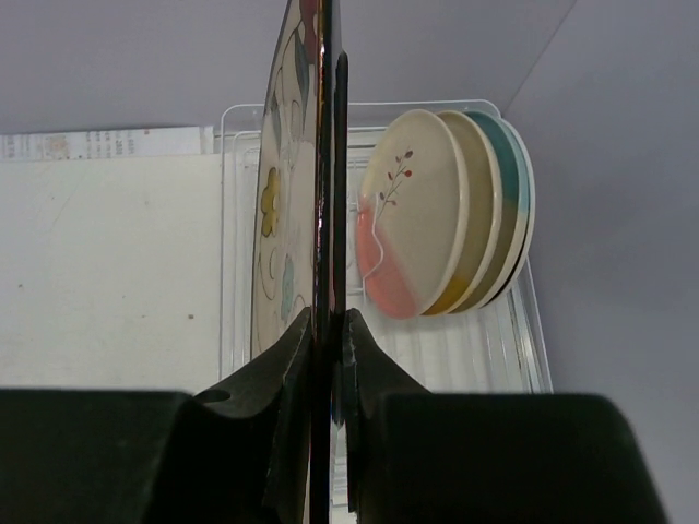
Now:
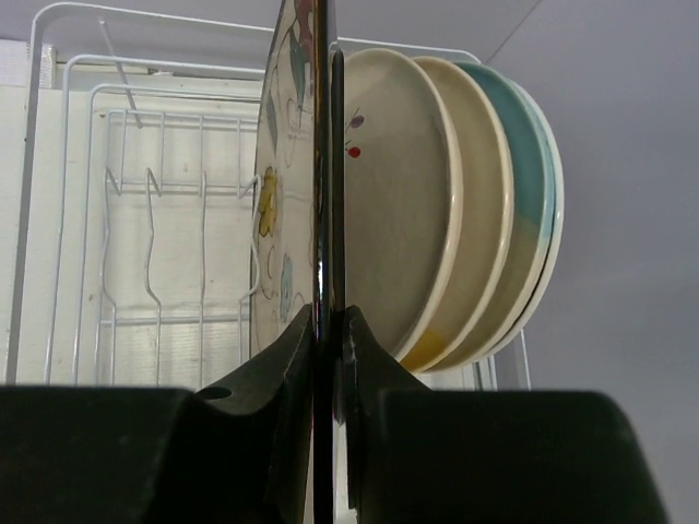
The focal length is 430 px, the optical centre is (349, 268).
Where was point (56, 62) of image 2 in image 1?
[212, 134]
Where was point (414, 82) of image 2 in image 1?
[437, 127]
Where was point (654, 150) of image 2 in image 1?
[616, 151]
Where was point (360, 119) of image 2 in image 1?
[408, 151]
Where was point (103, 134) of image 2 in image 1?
[243, 177]
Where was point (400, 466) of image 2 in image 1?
on the gripper
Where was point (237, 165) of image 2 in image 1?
hidden
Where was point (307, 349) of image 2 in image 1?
on the gripper
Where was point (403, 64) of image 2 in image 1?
[430, 117]
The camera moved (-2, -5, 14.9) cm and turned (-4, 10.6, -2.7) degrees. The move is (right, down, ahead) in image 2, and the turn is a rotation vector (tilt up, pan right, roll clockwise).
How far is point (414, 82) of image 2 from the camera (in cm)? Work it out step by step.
Same point in image 1: (437, 127)
Lens distortion: small
Without the rotation = (437, 127) rotated by (4, -10.6, 2.7) degrees = (365, 99)
Shift in x = 365 − 414 = -49 px
Pixels from centre = 365 − 349 = 16 px
Depth = (focal length × move right − pixels from centre × move ahead) ÷ shift = (430 × (-2) − 16 × 14.9) ÷ (-49) = (-860 − 238.4) ÷ (-49) = -1098.4 ÷ (-49) = 22.4 cm
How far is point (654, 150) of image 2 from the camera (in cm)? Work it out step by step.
Same point in image 1: (616, 151)
Lens distortion: small
Without the rotation = (616, 151) rotated by (4, -10.6, 2.7) degrees = (525, 140)
Shift in x = 525 − 654 = -129 px
Pixels from centre = 525 − 349 = 176 px
Depth = (focal length × move right − pixels from centre × move ahead) ÷ shift = (430 × (-2) − 176 × 14.9) ÷ (-129) = (-860 − 2622.4) ÷ (-129) = -3482.4 ÷ (-129) = 27.0 cm
